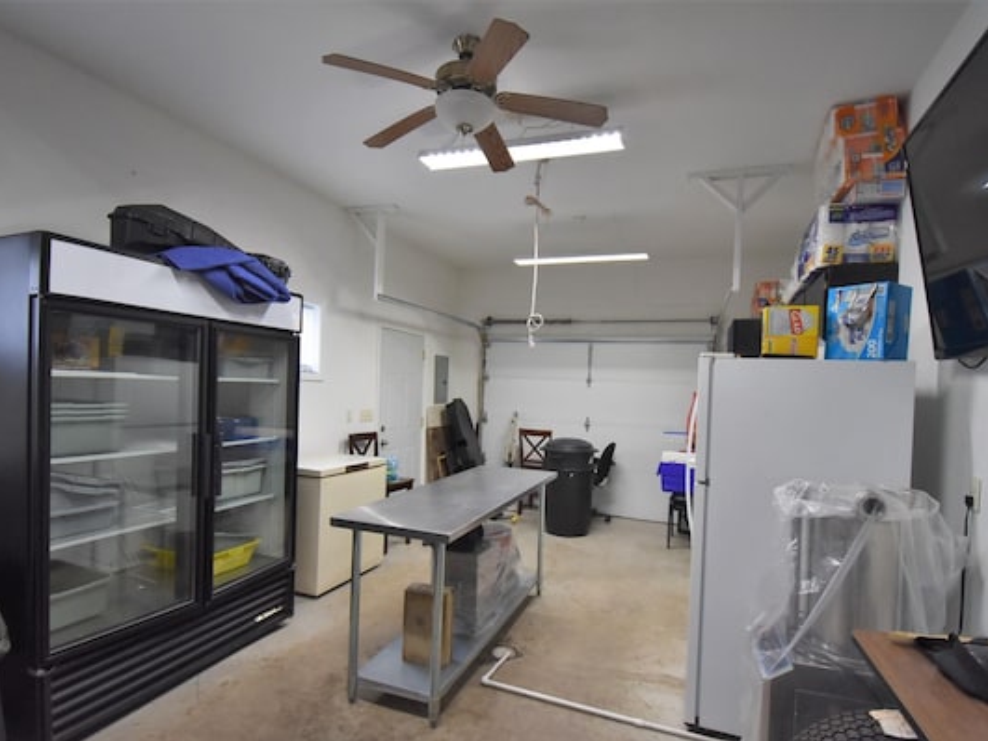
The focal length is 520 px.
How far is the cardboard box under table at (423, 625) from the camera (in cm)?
249.0
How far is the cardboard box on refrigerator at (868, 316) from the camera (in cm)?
198.2
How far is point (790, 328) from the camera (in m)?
2.14
